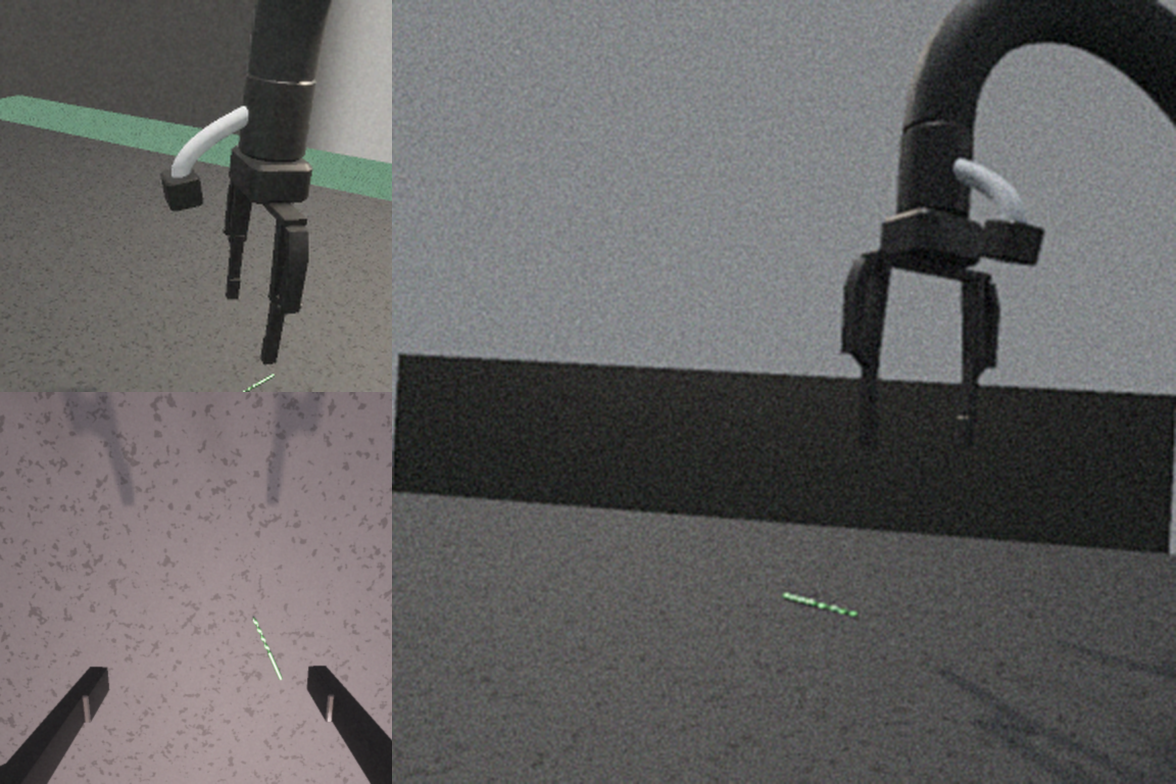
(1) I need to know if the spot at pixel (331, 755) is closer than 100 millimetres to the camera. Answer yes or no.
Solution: No.
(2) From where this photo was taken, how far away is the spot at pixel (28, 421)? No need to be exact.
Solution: ~220 millimetres.
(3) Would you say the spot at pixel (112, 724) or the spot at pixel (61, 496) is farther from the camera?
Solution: The spot at pixel (112, 724).
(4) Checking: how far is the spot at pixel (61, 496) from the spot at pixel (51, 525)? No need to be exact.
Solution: ~23 millimetres.
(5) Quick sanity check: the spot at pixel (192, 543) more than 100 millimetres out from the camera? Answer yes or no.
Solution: Yes.
